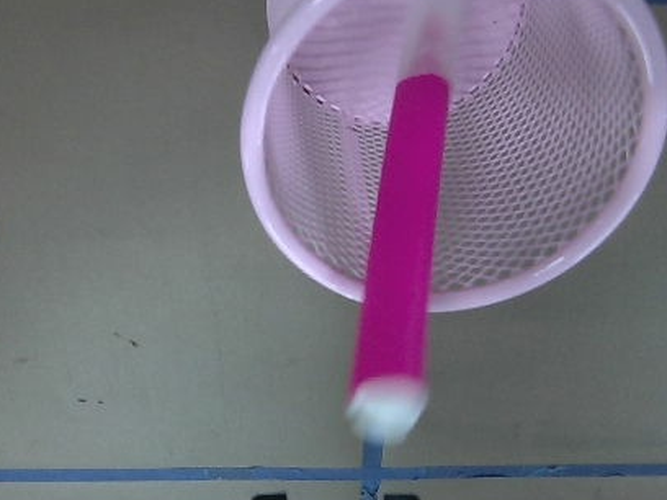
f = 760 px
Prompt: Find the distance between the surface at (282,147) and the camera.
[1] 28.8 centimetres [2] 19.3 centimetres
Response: 2

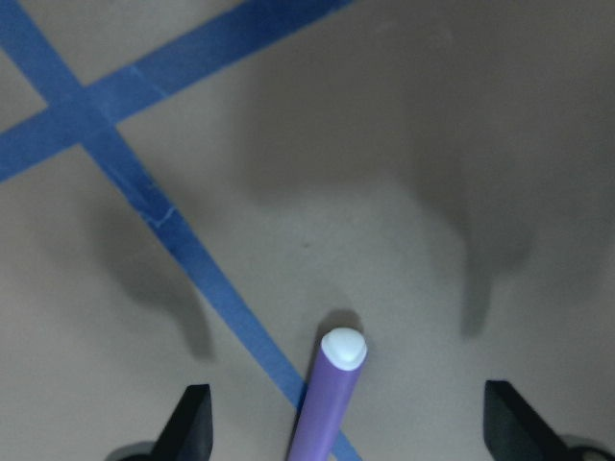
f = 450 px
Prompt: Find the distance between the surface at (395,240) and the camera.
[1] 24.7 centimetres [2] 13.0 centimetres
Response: 2

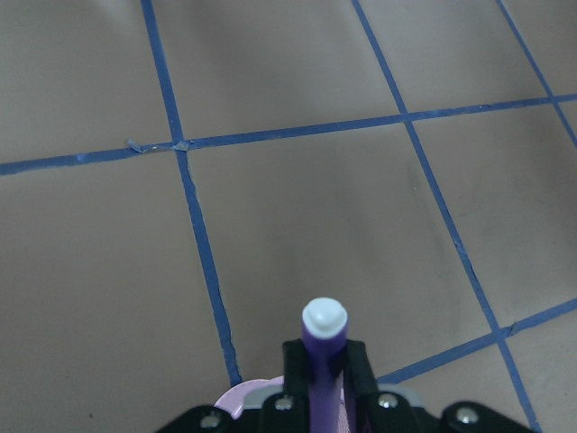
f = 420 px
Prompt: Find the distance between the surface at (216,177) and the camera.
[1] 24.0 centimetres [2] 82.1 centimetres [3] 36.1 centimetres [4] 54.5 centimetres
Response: 3

